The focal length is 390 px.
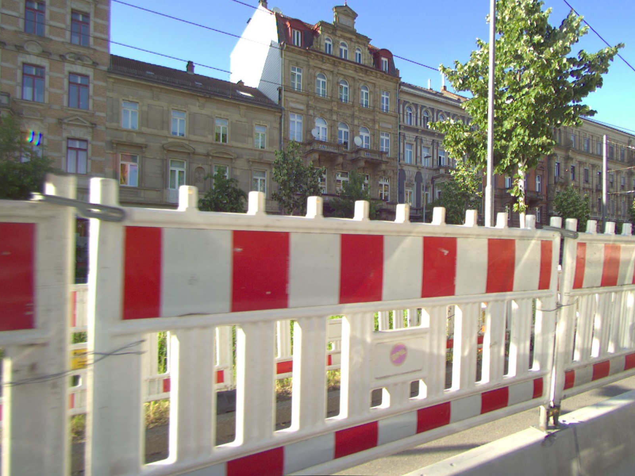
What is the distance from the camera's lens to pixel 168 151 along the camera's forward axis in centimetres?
2721

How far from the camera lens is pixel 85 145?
82.1 ft

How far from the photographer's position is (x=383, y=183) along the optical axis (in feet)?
125

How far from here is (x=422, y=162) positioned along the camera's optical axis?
39.5 metres

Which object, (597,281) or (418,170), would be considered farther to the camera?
(418,170)

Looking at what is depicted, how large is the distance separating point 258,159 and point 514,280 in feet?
96.4

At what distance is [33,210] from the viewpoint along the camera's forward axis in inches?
930

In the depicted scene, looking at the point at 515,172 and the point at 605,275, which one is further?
the point at 515,172

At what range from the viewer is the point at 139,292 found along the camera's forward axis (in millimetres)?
3022

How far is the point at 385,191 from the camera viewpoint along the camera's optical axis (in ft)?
121

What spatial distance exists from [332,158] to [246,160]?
24.2ft

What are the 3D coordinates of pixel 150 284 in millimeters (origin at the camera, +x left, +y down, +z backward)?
(1329, 359, -3158)

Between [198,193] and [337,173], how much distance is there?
1209 centimetres

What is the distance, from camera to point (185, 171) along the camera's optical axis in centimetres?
2770

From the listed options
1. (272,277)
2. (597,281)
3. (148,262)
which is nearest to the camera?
(597,281)

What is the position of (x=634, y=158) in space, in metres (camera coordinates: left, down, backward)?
(-50.16, -12.01, -60.32)

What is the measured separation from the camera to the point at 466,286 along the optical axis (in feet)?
5.84

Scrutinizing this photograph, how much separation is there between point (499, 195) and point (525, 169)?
40356 millimetres

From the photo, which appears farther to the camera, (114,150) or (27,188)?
(114,150)

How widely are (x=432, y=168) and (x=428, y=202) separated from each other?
623 centimetres

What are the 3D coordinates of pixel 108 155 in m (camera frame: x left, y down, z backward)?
(13.38, -5.06, -25.53)

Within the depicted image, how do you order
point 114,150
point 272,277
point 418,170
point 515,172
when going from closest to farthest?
point 515,172 < point 272,277 < point 114,150 < point 418,170

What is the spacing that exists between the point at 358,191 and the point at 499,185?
23733 millimetres
